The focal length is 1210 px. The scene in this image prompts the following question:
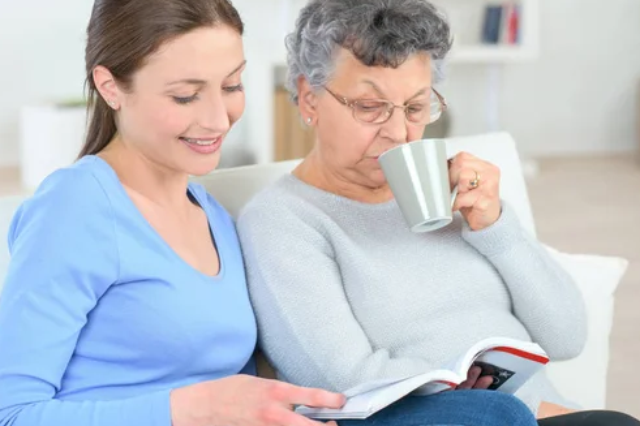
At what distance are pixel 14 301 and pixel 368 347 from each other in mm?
525

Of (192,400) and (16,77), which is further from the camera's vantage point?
(16,77)

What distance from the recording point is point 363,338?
1700 mm

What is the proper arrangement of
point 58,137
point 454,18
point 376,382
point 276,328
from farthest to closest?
point 454,18 > point 58,137 > point 276,328 > point 376,382

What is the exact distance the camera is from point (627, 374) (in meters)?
3.46

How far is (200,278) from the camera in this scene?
1579 millimetres

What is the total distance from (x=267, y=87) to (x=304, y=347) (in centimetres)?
435

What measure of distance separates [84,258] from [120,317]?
10 centimetres

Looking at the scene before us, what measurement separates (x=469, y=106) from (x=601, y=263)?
465 cm

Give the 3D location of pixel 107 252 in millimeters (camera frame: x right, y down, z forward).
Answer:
(-261, 48, 1477)

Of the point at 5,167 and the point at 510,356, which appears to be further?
the point at 5,167

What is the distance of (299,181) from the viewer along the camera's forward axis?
1.87 m

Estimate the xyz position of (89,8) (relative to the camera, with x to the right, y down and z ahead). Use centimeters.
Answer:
(-123, -109, 640)

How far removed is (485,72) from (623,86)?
2.68 ft

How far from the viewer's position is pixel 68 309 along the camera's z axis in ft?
4.67

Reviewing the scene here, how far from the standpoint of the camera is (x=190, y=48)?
152cm

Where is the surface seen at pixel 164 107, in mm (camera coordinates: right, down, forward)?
(-196, -133, 1518)

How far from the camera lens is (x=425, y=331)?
1.78m

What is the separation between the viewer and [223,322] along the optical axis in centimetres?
158

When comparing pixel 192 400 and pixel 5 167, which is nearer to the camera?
pixel 192 400

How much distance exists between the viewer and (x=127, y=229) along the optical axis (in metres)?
1.52

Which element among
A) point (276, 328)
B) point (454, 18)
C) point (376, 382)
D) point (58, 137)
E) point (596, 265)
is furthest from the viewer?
point (454, 18)

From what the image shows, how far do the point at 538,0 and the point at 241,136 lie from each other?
5.97 ft
